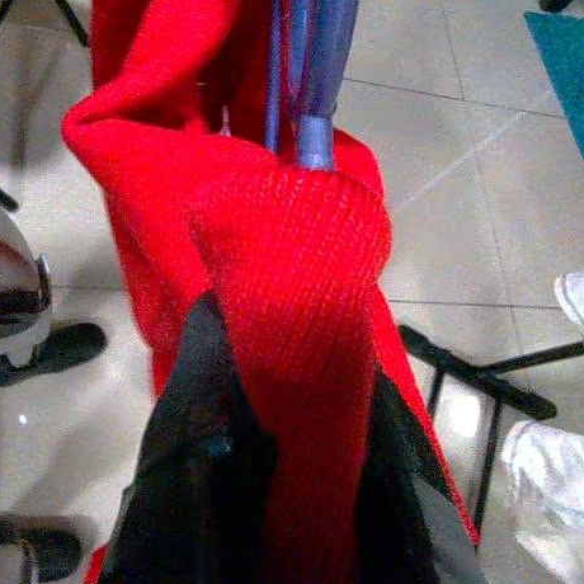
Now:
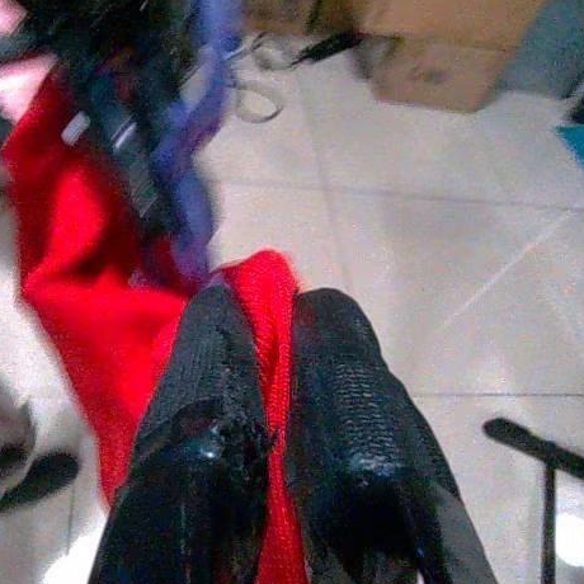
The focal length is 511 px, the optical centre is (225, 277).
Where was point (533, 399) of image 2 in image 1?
[440, 306]
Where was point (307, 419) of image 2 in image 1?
on the gripper
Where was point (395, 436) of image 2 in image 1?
on the gripper
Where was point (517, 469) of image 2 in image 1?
[410, 371]
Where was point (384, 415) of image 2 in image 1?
on the gripper
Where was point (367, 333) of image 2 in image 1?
on the gripper
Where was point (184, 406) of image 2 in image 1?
on the gripper
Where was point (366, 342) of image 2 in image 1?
on the gripper
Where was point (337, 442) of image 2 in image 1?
on the gripper
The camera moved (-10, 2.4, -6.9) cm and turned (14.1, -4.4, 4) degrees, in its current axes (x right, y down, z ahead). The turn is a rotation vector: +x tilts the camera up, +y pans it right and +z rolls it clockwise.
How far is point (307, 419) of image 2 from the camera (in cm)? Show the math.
In image 1: it moves with the camera, so can't triangulate
Depth by eye ≈ 6.5 cm
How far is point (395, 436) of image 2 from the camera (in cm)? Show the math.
In image 1: it moves with the camera, so can't triangulate
Depth by eye ≈ 6.0 cm
